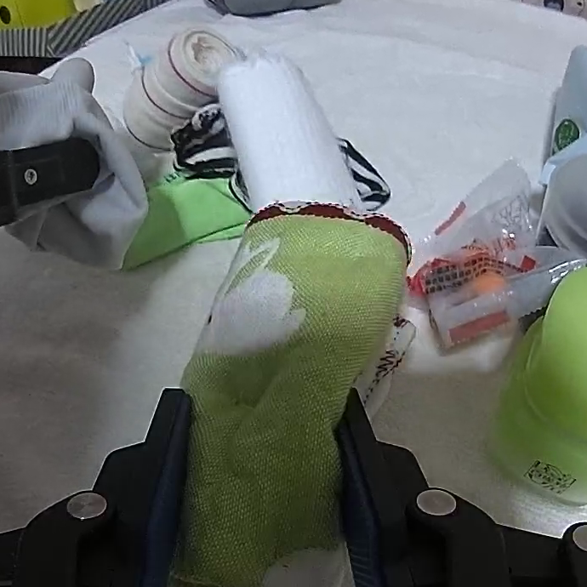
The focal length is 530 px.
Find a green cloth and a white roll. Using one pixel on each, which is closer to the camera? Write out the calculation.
Green cloth: at (188, 211), depth: about 23.9 cm
White roll: at (287, 149), depth: about 19.3 cm
Compare the depths: 19.3 < 23.9
Answer: white roll
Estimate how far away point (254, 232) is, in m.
0.149
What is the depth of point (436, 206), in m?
0.244
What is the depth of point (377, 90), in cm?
33.4
